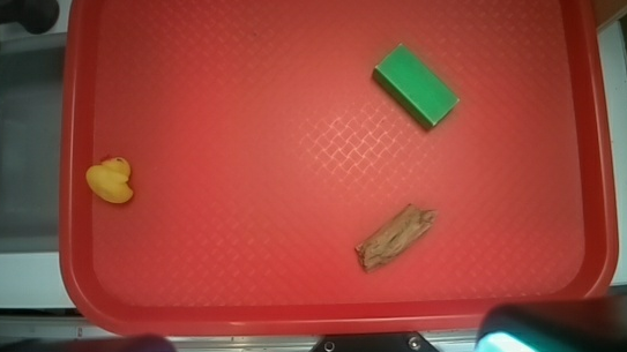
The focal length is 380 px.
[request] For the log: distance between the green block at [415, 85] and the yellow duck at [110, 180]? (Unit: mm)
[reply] around 220 millimeters
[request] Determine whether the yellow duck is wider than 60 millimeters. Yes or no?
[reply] no
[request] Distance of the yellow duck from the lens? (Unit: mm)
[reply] around 257 millimeters
